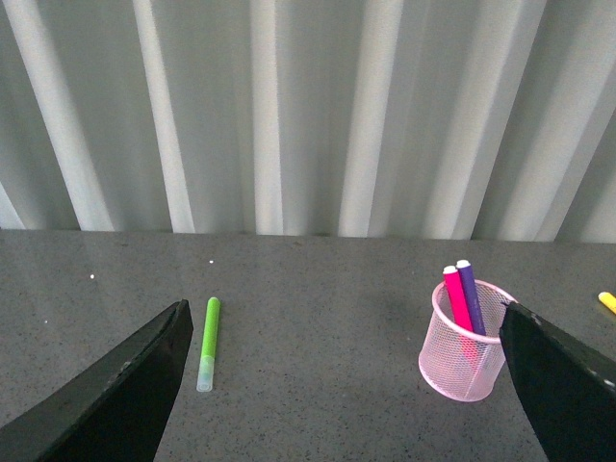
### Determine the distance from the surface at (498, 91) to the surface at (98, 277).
62.8cm

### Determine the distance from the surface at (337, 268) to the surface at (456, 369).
25.2cm

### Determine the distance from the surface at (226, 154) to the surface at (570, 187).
57.3cm

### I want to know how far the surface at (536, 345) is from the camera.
8.5cm

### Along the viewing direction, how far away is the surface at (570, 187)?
63.5cm

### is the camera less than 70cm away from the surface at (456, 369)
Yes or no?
yes

